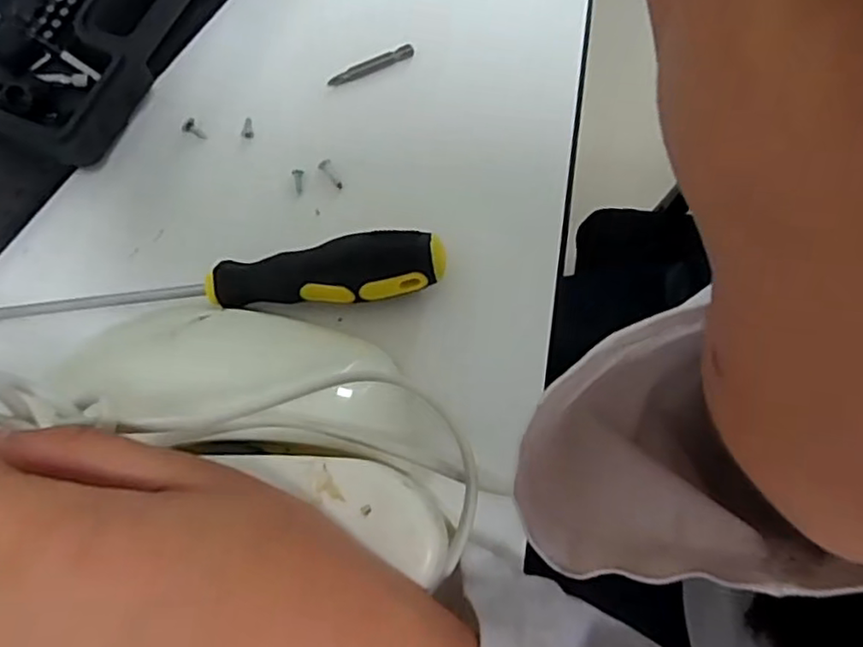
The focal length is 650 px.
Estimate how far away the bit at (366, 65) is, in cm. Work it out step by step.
Endpoints: (327, 84), (414, 49)
Real size ≈ 5.0 cm
Size in pixels = √((414 − 327)² + (84 − 49)²) = 94 px
Depth = focal length × real size ÷ size in pixels = 650 × 5.0 ÷ 94 = 34.6 cm
